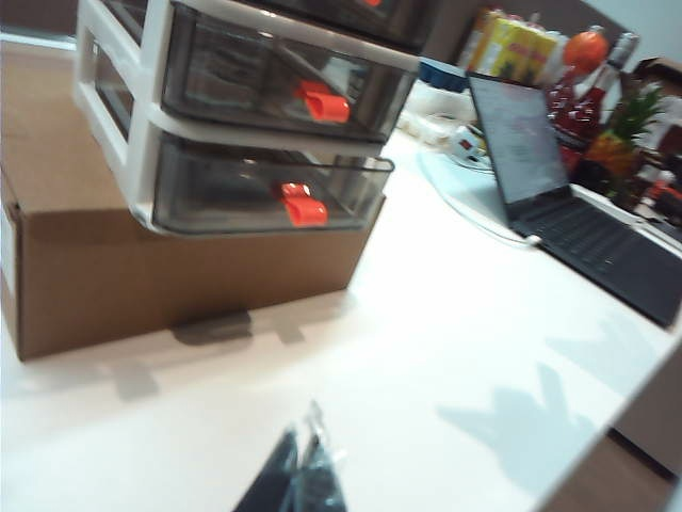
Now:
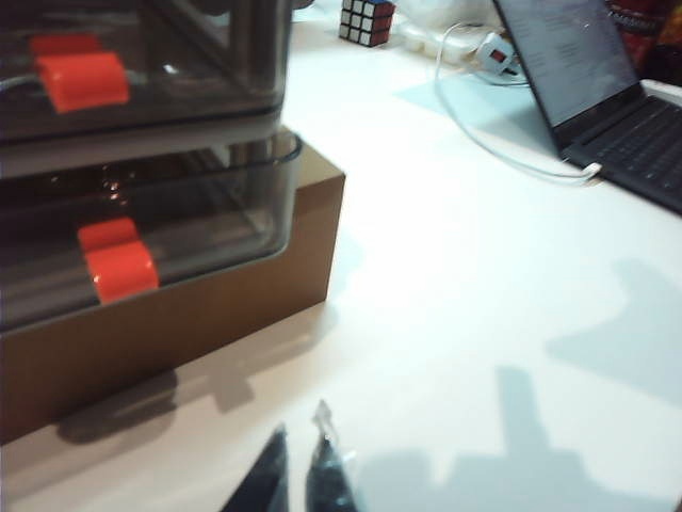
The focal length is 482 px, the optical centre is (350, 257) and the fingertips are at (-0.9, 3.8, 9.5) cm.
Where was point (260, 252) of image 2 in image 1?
[355, 225]
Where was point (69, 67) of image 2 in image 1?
[327, 100]
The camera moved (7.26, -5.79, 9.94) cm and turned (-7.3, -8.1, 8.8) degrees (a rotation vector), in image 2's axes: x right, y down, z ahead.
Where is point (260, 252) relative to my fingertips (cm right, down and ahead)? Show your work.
Match in image 1: (355, 225)
Lens distortion: small
Without the rotation = (355, 225) rotated by (7.3, 8.1, -8.8) degrees = (414, 156)
Disparity in x = 414 - 260 = 154 px
Pixels from centre = 414 - 350 = 64 px
Depth = (focal length * move right - pixels from centre * move ahead) / disparity = (482 * 7.26 - 64 * 9.94) / 154 = (3499.32 - 636.16) / 154 = 2863.16 / 154 = 18.6 cm
Right of the camera = (x - centre x) * depth / focal length = (260 - 350) * 18.6 / 482 = -3.5 cm
Down from the camera = (y - centre y) * depth / focal length = (252 - 257) * 18.6 / 482 = -0.2 cm
From the fingertips = (right, down, depth) - fingertips = (-3.5, -0.2, 18.6) - (-0.9, 3.8, 9.5) = (-2.6, -4.0, 9.1) cm
If I closed now, would that point be between the fingertips? no
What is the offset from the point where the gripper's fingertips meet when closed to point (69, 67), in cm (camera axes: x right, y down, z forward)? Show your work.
Match in image 1: (327, 100)
Lens distortion: small
Without the rotation = (327, 100) rotated by (7.3, 8.1, -8.8) degrees = (366, 29)
Disparity in x = 366 - 69 = 297 px
Pixels from centre = 366 - 350 = 16 px
Depth = (focal length * move right - pixels from centre * move ahead) / disparity = (482 * 7.26 - 16 * 9.94) / 297 = (3499.32 - 159.04) / 297 = 3340.28 / 297 = 11.2 cm
Right of the camera = (x - centre x) * depth / focal length = (69 - 350) * 11.2 / 482 = -6.5 cm
Down from the camera = (y - centre y) * depth / focal length = (67 - 257) * 11.2 / 482 = -4.4 cm
From the fingertips = (right, down, depth) - fingertips = (-6.5, -4.4, 11.2) - (-0.9, 3.8, 9.5) = (-5.6, -8.2, 1.7) cm
If I closed now, would that point be between the fingertips? no
